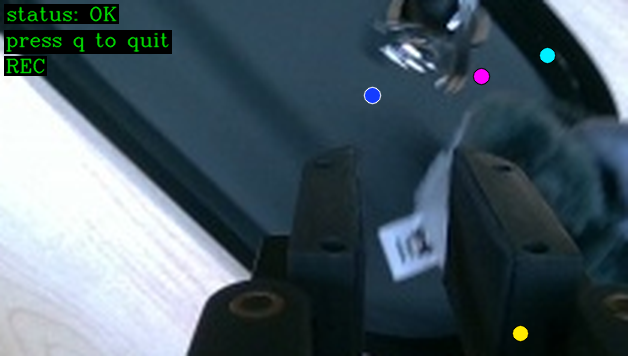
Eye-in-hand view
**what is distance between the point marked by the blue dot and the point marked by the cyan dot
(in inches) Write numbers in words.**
Three inches.

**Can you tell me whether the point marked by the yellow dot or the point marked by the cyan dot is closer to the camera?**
The point marked by the yellow dot.

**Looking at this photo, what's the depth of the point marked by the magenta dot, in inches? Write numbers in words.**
Eleven inches.

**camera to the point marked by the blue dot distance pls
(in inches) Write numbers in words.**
Eleven inches.

